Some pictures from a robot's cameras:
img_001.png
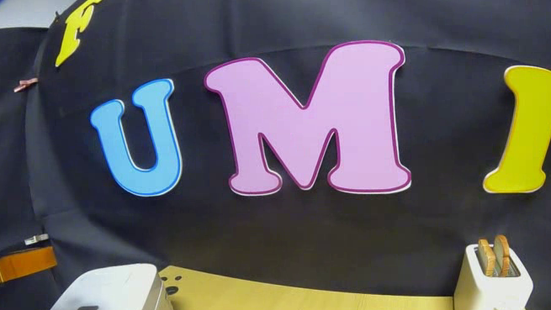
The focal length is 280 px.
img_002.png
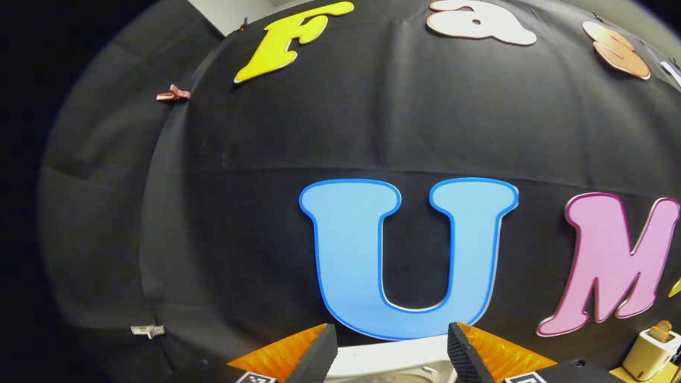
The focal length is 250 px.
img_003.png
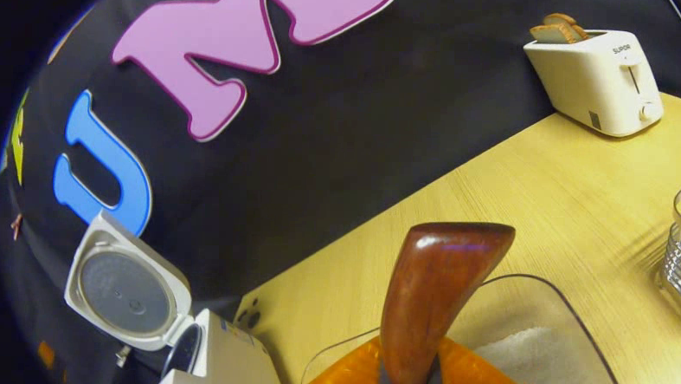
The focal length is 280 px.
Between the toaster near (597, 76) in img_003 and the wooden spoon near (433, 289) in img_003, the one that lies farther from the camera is the toaster.
